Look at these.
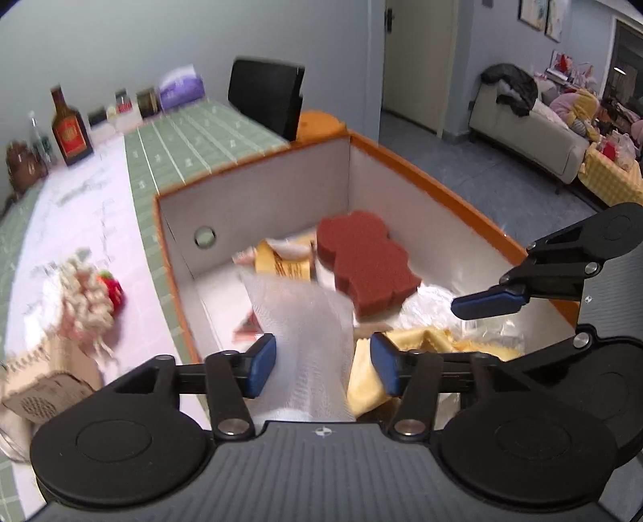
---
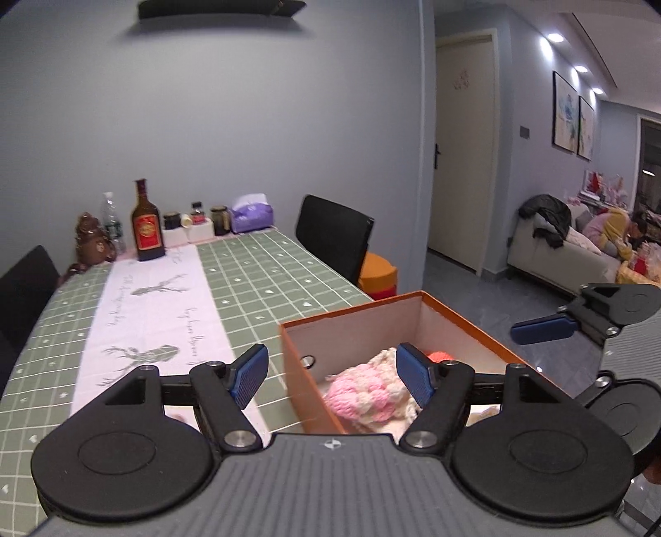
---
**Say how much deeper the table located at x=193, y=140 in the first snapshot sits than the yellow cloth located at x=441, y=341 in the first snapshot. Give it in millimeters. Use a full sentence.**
The depth of the table located at x=193, y=140 in the first snapshot exceeds that of the yellow cloth located at x=441, y=341 in the first snapshot by 406 millimetres.

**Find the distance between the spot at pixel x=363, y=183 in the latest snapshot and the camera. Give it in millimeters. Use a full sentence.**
The estimated depth of the spot at pixel x=363, y=183 in the latest snapshot from the camera is 1348 millimetres.

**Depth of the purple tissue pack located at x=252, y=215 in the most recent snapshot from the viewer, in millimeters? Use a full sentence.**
The camera is separated from the purple tissue pack located at x=252, y=215 in the most recent snapshot by 1058 millimetres.

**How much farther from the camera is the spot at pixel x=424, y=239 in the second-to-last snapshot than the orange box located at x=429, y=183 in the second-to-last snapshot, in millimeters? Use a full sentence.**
Seen from the camera, the spot at pixel x=424, y=239 in the second-to-last snapshot lies further off than the orange box located at x=429, y=183 in the second-to-last snapshot by about 37 millimetres.

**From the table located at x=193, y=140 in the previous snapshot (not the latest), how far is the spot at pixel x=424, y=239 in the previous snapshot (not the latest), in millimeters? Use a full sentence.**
The 3D distance between the table located at x=193, y=140 in the previous snapshot (not the latest) and the spot at pixel x=424, y=239 in the previous snapshot (not the latest) comes to 554 millimetres.

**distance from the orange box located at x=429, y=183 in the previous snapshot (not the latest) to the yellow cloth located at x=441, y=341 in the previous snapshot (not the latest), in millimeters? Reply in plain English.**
Straight-line distance, the orange box located at x=429, y=183 in the previous snapshot (not the latest) to the yellow cloth located at x=441, y=341 in the previous snapshot (not the latest): 134 millimetres.

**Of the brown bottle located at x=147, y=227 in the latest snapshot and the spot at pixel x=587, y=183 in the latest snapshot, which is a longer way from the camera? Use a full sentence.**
Comparing the spot at pixel x=587, y=183 in the latest snapshot and the brown bottle located at x=147, y=227 in the latest snapshot, the more distant object is the spot at pixel x=587, y=183 in the latest snapshot.

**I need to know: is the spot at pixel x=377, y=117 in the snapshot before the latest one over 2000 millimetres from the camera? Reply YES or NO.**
NO.

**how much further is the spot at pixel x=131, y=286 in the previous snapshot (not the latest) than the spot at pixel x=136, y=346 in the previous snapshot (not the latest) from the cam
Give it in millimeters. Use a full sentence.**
Along the optical axis, the spot at pixel x=131, y=286 in the previous snapshot (not the latest) is offset behind the spot at pixel x=136, y=346 in the previous snapshot (not the latest) by 53 millimetres.

